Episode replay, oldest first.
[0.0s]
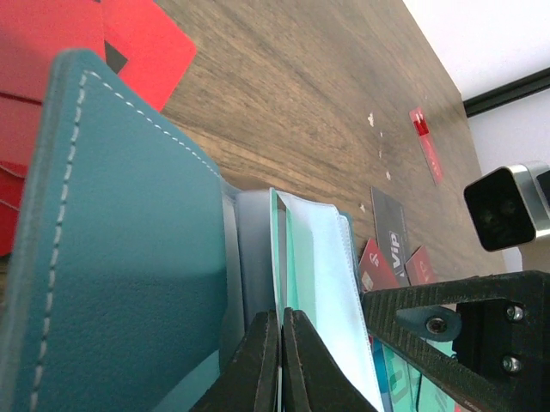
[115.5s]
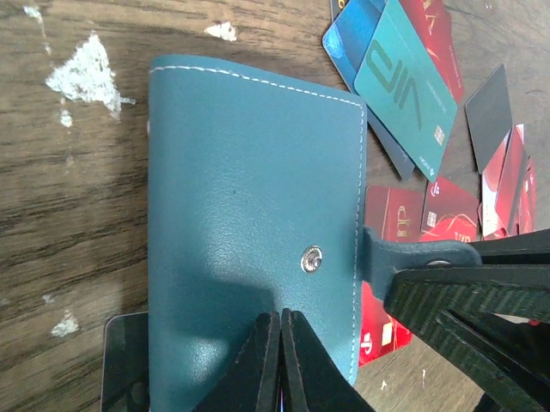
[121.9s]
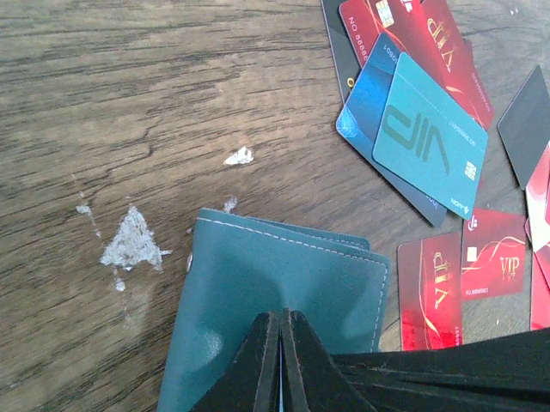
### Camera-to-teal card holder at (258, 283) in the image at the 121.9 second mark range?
Approx. 9.6 cm.

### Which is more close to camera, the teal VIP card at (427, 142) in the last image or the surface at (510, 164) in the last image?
The teal VIP card at (427, 142) in the last image.

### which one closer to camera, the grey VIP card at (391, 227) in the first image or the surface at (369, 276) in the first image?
The surface at (369, 276) in the first image.

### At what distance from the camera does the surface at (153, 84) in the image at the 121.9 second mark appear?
Approx. 9.5 cm.

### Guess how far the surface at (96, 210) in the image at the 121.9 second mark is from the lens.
Approx. 8.7 cm.

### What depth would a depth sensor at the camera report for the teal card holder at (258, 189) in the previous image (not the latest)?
Approx. 8.8 cm.

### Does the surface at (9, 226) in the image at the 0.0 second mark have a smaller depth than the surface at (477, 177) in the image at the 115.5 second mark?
Yes.

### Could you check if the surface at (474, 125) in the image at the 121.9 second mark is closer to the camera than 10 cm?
No.

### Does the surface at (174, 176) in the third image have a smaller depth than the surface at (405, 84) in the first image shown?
Yes.

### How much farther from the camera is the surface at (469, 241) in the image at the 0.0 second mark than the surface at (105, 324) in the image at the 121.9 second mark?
33.3 cm.

